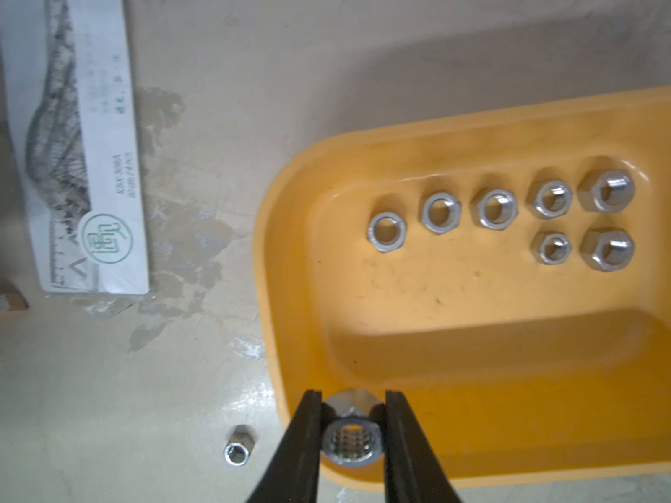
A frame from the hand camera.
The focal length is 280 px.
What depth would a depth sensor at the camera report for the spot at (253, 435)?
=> around 22.4cm
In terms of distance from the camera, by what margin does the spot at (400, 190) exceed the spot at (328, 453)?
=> around 10.2cm
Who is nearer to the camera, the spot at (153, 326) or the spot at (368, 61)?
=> the spot at (368, 61)
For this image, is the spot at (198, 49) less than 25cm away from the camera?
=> yes
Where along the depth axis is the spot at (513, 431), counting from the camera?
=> around 15.7cm
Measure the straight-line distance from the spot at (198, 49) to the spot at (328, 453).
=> around 22.1cm
